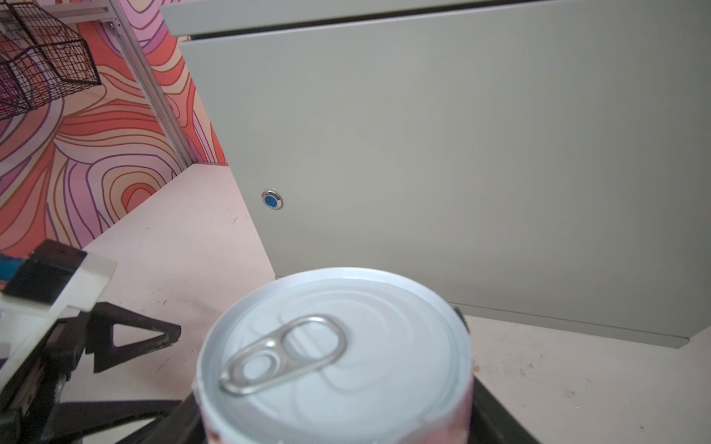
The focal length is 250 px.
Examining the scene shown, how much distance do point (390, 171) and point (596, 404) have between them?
12.92 inches

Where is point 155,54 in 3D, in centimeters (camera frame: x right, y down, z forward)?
(-48.5, -40.9, 65.1)

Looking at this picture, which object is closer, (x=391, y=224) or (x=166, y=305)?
(x=391, y=224)

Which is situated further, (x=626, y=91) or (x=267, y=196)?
(x=267, y=196)

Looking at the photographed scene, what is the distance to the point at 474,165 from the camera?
8.59 inches

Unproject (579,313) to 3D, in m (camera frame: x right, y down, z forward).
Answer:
(0.292, 0.106, 0.304)

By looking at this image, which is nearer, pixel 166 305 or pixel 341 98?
pixel 341 98

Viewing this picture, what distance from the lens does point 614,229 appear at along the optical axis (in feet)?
0.74

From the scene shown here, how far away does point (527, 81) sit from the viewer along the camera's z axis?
17.2cm

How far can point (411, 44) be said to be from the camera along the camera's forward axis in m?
0.17

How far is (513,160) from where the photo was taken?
20.8cm

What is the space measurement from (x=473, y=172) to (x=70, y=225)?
833mm

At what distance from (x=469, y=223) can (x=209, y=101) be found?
0.28m

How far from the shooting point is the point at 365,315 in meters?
0.09

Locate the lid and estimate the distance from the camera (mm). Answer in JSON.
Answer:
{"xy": [334, 357], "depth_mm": 68}

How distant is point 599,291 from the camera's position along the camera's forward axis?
0.28 meters

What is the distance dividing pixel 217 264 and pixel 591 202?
0.53m

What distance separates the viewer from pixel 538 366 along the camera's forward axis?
301 mm
